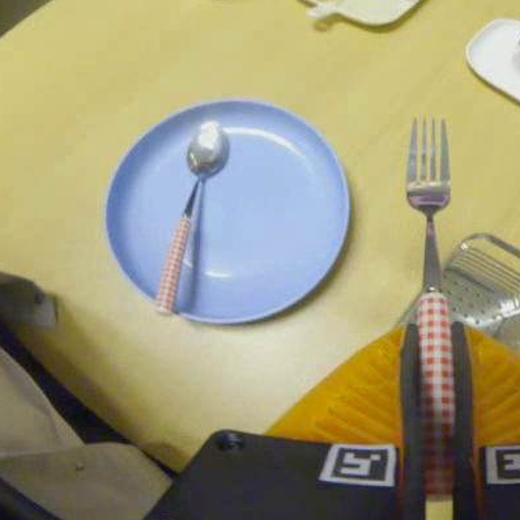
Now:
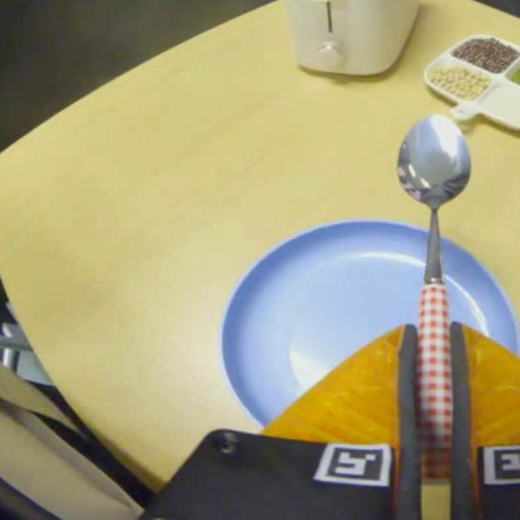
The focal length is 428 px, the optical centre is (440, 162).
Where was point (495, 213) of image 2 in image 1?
[340, 96]
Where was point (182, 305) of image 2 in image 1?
[81, 196]
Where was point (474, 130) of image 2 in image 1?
[332, 27]
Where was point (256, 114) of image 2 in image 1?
[145, 30]
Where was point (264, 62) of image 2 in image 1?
out of view
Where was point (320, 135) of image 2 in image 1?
[196, 42]
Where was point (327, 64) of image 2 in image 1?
out of view
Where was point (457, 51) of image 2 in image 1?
out of view
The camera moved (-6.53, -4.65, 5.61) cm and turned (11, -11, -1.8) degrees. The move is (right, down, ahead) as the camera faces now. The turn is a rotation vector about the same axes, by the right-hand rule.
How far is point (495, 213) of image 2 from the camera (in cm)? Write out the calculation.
Same point in image 1: (340, 96)
Lens distortion: too large to triangulate
Depth by eye ≈ 37.7 cm
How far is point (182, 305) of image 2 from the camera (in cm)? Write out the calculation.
Same point in image 1: (81, 196)
Lens distortion: too large to triangulate
Depth by eye ≈ 29.1 cm
